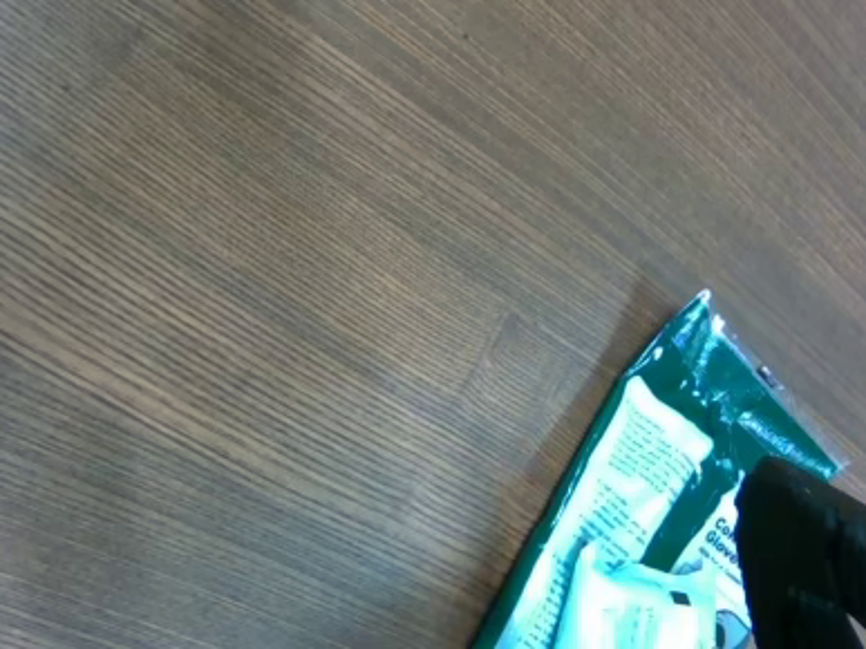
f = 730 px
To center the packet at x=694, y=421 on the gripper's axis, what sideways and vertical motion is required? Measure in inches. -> right by 5.7; down by 5.2
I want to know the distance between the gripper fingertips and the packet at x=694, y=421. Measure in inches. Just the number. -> 10.4
